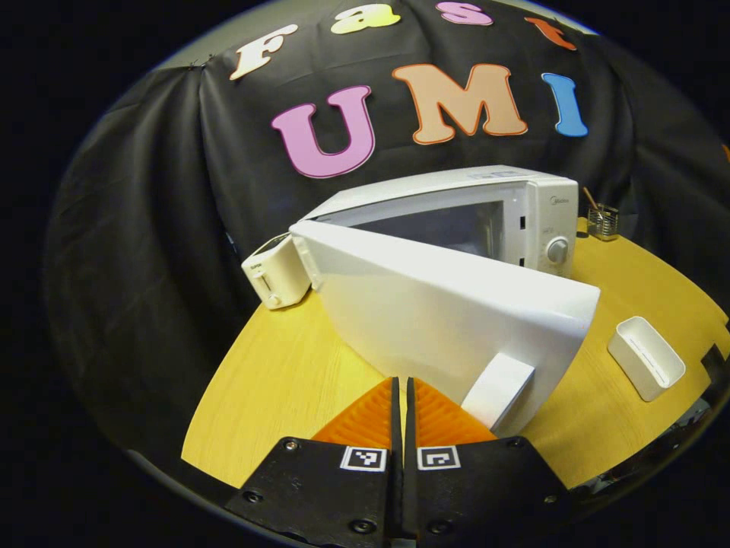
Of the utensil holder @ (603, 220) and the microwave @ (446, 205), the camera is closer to the microwave.
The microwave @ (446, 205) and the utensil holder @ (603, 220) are 21.6 inches apart.
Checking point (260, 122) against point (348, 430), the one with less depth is point (348, 430).
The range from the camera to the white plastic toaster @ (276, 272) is 20.9 inches.
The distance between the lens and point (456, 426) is 3.2 inches.
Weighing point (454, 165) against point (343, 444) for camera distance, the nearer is point (343, 444).
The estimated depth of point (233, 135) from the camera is 22.7 inches.
